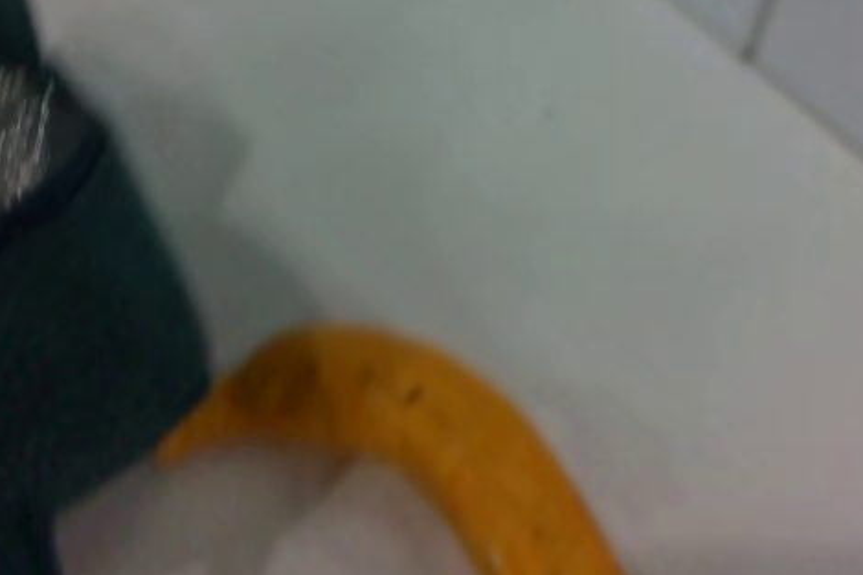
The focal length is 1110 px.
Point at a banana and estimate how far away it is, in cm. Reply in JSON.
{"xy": [379, 394], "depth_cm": 29.7}
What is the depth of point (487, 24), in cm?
43.2
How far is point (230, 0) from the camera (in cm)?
42.7
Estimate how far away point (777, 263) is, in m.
0.375
